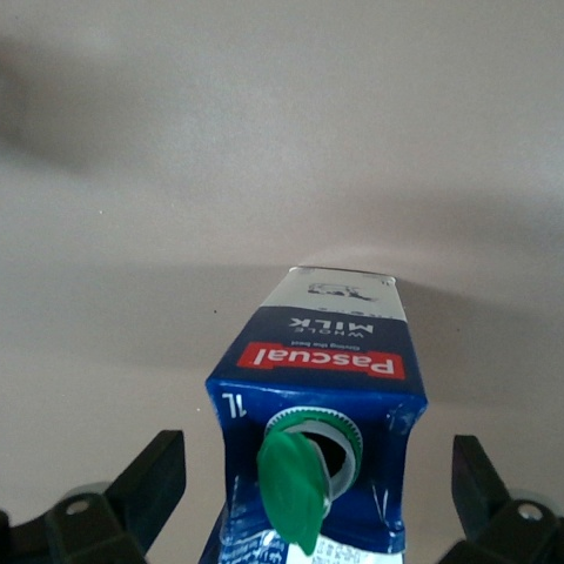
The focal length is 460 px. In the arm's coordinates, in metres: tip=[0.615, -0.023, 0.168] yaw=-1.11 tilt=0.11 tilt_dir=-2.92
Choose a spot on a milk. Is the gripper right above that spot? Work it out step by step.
Milk: at (321, 353)
Where the gripper would land: (319, 459)
Offset right in the image ~ 0.000 m
Offset up in the image ~ 0.036 m
Image right, in the arm's axes = (cos(yaw), sin(yaw)) = (cos(-1.11), sin(-1.11)) = (0.445, -0.896)
Image up, in the arm's axes = (-sin(yaw), cos(yaw)) = (0.896, 0.445)
Move = offset right * image right + offset up * image up = 0.000 * (0.445, -0.896) + 0.036 * (0.896, 0.445) = (0.032, 0.016) m
New position = tip + move = (0.615, -0.023) + (0.032, 0.016) = (0.647, -0.007) m
Distance to move = sqrt(0.032**2 + 0.016**2) = 0.036 m
Lined up (within 0.02 m)? 0.036 >= 0.02, so no
